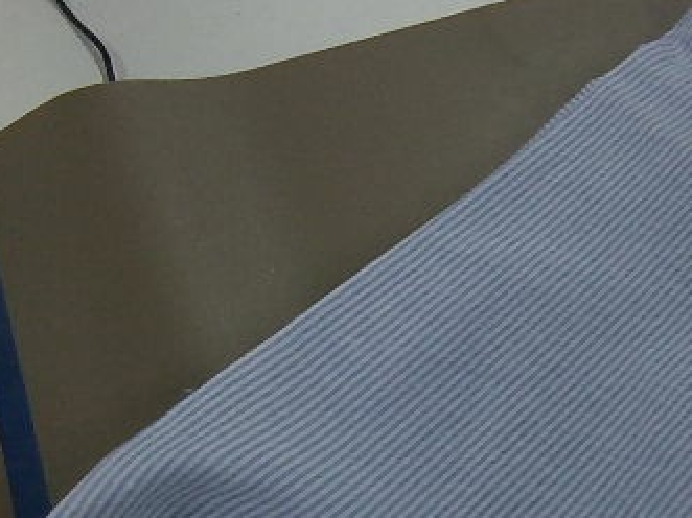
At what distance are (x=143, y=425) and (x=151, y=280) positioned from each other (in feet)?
0.17

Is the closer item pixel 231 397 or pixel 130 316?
pixel 231 397

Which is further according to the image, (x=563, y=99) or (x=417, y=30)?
(x=417, y=30)

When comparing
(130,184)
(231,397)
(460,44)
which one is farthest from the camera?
(460,44)

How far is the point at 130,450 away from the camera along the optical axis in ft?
0.82

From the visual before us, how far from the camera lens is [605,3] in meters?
0.39

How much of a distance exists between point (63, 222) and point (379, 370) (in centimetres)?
12.4

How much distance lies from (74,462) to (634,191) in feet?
0.65

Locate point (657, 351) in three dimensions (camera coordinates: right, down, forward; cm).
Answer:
(9.5, 2.8, 28.9)

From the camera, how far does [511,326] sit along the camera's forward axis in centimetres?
29.7

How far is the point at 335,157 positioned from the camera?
345 millimetres

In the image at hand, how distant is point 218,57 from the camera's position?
0.54m

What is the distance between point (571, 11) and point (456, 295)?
0.477 ft

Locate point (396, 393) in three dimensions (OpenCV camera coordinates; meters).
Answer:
(0.014, 0.039, 0.278)

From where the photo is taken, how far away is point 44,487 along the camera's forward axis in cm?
27.7

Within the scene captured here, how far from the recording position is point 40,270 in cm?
32.3

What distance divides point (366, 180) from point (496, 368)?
87 millimetres

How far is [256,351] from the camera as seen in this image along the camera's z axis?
0.910 feet

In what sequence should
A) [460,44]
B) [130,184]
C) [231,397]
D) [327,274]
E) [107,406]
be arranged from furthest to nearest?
[460,44], [130,184], [327,274], [107,406], [231,397]

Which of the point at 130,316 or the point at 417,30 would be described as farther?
the point at 417,30

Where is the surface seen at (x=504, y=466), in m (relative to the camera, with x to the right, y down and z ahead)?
(0.045, 0.059, 0.268)

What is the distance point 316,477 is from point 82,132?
0.16m

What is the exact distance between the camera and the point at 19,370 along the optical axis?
0.987 feet
